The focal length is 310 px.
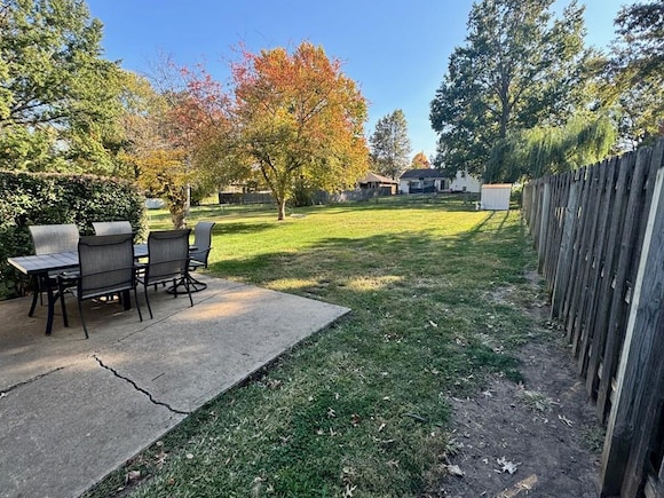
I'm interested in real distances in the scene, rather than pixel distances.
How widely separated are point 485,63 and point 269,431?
3344 cm

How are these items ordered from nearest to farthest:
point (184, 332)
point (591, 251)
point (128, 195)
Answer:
point (591, 251) < point (184, 332) < point (128, 195)

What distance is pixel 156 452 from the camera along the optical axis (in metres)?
1.95

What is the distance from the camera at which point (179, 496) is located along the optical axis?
1665 mm

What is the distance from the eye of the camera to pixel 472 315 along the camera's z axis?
12.7 ft

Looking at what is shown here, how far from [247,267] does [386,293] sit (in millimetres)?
3134

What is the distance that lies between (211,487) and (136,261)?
11.1 feet

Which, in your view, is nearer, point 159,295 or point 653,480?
point 653,480

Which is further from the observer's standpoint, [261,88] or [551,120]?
[551,120]

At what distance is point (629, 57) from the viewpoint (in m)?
12.6

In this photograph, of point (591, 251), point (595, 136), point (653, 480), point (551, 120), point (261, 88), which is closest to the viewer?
point (653, 480)

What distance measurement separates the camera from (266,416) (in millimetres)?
2238

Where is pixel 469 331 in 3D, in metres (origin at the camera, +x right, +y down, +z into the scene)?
(1.53, 0.91, 3.46)

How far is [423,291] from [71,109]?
16711 mm

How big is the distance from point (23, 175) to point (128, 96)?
1755 cm

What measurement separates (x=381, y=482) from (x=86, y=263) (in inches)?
133

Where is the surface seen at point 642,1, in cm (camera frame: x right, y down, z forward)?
(1135, -903, 1101)

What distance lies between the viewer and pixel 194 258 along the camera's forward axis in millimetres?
4949

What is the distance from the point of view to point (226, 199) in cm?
3757

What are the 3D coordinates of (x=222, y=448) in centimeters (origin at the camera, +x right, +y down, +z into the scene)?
(-67, 122, 197)

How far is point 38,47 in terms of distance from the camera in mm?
12673

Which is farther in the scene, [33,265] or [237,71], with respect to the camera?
[237,71]

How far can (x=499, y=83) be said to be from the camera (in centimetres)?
2726
